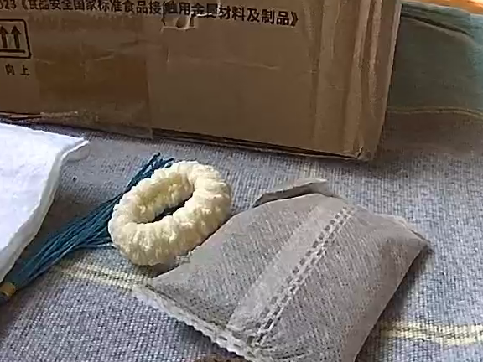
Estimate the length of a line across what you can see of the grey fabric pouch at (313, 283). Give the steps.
Real span ≈ 5.6 cm
Edge pixels: (220, 229), (377, 321)
Span in the image = sqrt((377 - 220)^2 + (321 - 229)^2) = 182 px
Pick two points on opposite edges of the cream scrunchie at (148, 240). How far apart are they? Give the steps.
Real span ≈ 4.3 cm
Edge pixels: (120, 251), (220, 174)
Span in the image = sqrt((220 - 120)^2 + (251 - 174)^2) = 126 px
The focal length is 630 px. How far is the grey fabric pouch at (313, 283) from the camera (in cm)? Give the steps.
Distance = focal length * real span / span in the image = 630 * 5.6 / 182 = 19.4 cm
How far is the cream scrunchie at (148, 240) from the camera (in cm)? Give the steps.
Distance = focal length * real span / span in the image = 630 * 4.3 / 126 = 21.5 cm
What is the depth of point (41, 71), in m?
0.262
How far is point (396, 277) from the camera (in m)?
0.199
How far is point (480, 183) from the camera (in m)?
0.250
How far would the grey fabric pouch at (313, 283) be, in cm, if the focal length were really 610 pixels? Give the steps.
Distance = focal length * real span / span in the image = 610 * 5.6 / 182 = 18.8 cm
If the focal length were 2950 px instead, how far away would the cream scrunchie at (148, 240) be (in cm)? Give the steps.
Distance = focal length * real span / span in the image = 2950 * 4.3 / 126 = 100.7 cm
